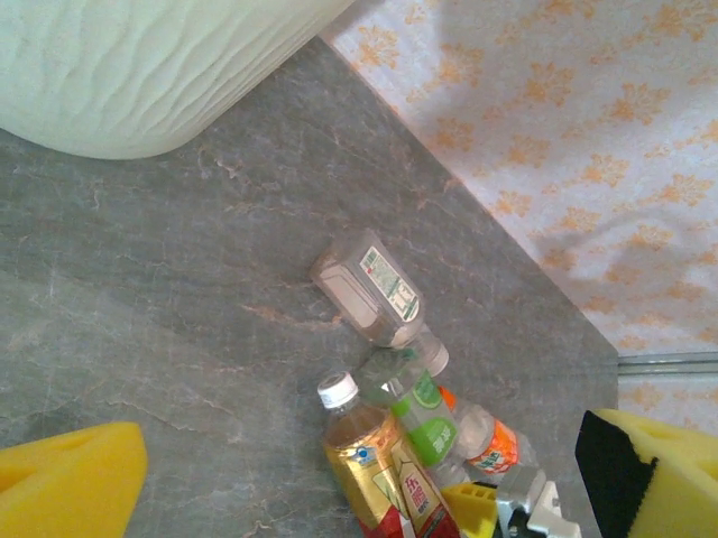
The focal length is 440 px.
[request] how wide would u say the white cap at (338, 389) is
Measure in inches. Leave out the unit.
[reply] 1.2
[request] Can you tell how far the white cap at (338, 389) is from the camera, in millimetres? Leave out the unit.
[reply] 351
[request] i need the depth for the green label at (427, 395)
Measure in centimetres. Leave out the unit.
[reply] 39.9
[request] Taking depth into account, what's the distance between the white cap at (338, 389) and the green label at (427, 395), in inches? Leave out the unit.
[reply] 3.7
